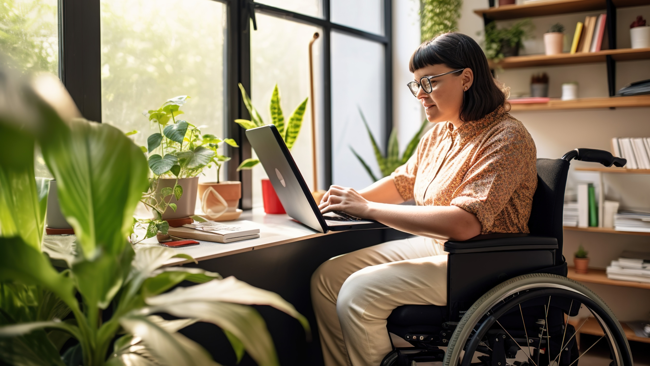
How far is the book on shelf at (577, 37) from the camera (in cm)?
263.3
